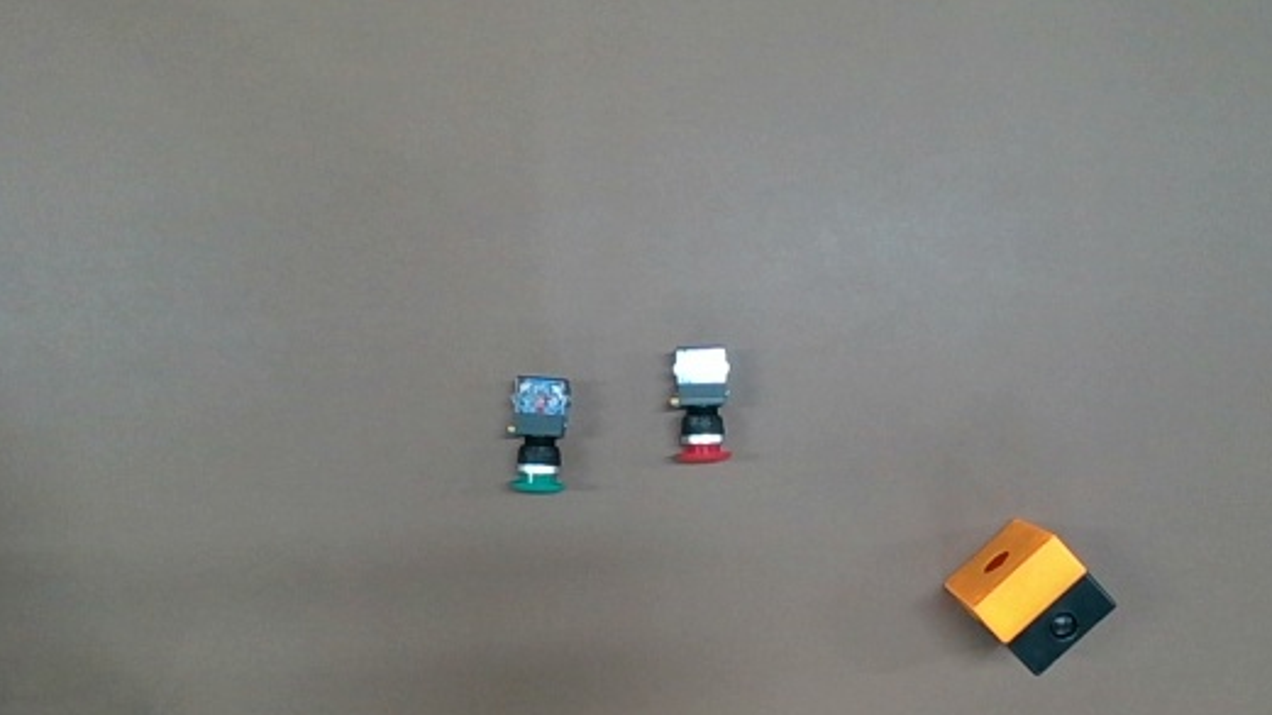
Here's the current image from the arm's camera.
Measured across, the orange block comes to 7 cm.
